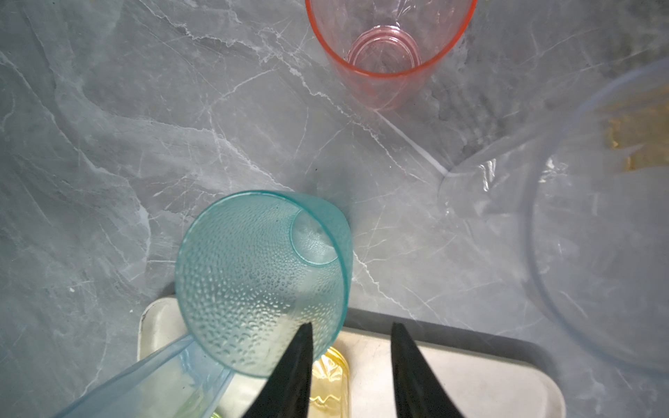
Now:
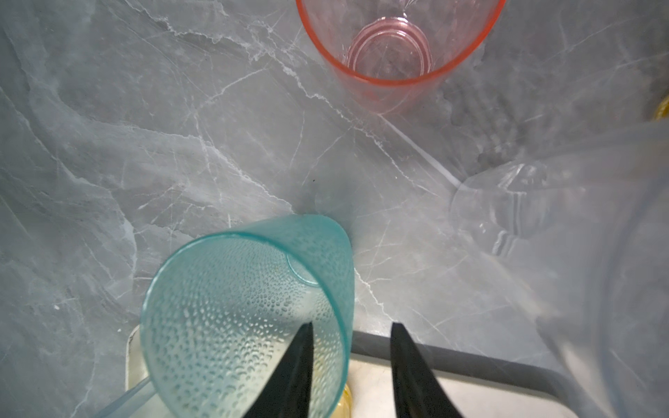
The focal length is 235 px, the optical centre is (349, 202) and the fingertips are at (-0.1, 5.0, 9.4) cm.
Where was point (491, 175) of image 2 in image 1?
[473, 159]
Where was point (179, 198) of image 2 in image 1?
[192, 186]
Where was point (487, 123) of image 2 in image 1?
[471, 118]
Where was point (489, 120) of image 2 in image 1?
[472, 116]
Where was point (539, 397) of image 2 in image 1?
[520, 365]
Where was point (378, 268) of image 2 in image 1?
[374, 249]
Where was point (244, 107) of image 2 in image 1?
[254, 103]
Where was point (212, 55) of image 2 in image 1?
[226, 57]
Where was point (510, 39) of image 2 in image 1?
[489, 45]
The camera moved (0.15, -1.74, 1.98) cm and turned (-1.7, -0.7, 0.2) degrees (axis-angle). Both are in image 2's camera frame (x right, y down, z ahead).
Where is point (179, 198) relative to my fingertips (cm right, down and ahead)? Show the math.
In image 1: (192, 186)
Lens distortion: small
Without the rotation = (192, 186) rotated by (1.7, 0.7, -0.2) degrees = (196, 180)
Parallax in y = 180 - 198 = -18 px
Pixels from centre = 180 - 202 = -22 px
Depth = (focal length × move down - pixels from centre × move ahead) / parallax = (235 × (-1.74) - (-22) × 1.98) / (-18) = (-408.9 - (-43.56)) / (-18) = -365.34 / (-18) = 20.3 cm
Right of the camera = (x - centre x) × depth / focal length = (179 - 349) × 20.3 / 235 = -14.7 cm
Down from the camera = (y - centre y) × depth / focal length = (198 - 202) × 20.3 / 235 = -0.3 cm
Offset = (right, down, depth) - fingertips = (-14.7, -0.3, 20.3) - (-0.1, 5.0, 9.4) = (-14.6, -5.3, 10.9) cm
Would the fingertips close on that exact spot? no
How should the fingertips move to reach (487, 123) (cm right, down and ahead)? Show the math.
In image 1: (471, 118)
Lens distortion: small, but non-square pixels can throw off triangulation
Depth ≈ 17.5 cm
Right of the camera ≈ 10.3 cm
Down from the camera ≈ -5.5 cm
Offset = (right, down, depth) - fingertips = (10.3, -5.5, 17.5) - (-0.1, 5.0, 9.4) = (10.4, -10.5, 8.1) cm
Would the fingertips close on that exact spot? no
